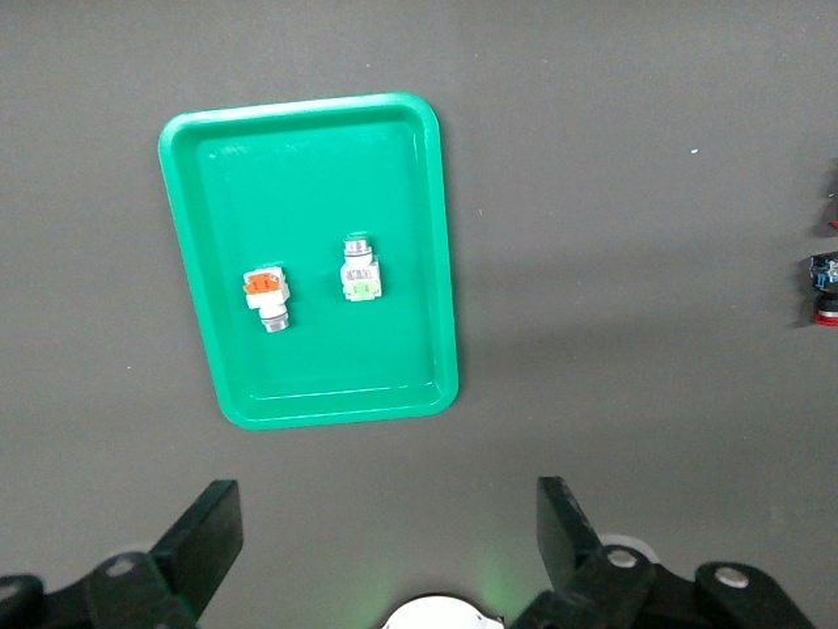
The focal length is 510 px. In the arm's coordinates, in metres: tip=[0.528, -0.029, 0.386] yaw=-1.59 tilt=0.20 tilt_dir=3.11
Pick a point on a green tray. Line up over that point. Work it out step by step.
Green tray: at (271, 182)
Spot straight below the gripper: (413, 273)
Gap right in the picture ≈ -0.139 m
Gap up in the picture ≈ 0.097 m
Picture right, in the arm's axes = (cos(yaw), sin(yaw)) = (cos(-1.59), sin(-1.59)) = (-0.019, -1.000)
Picture up, in the arm's axes = (-sin(yaw), cos(yaw)) = (1.000, -0.019)
Move = gap right · picture right + gap up · picture up = -0.139 · (-0.019, -1.000) + 0.097 · (1.000, -0.019) = (0.100, 0.137) m
Target = tip + move = (0.528, -0.029) + (0.100, 0.137) = (0.628, 0.108) m
Length of the move = √(0.100² + 0.137²) = 0.170 m
Lined up before moving (within 0.02 m)? 0.170 ≥ 0.02, so no
